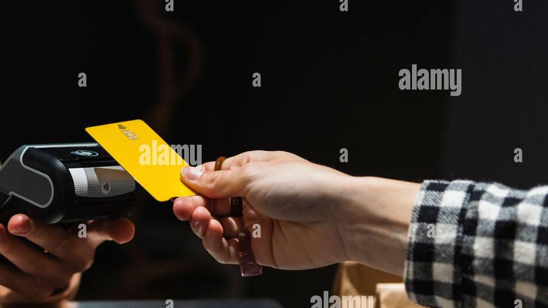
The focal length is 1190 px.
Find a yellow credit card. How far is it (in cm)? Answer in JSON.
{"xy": [144, 157], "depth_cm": 88.9}
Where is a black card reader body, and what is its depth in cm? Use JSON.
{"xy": [48, 191], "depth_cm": 86.6}
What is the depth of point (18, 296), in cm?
107.1
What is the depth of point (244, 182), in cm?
88.1
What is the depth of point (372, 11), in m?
1.236
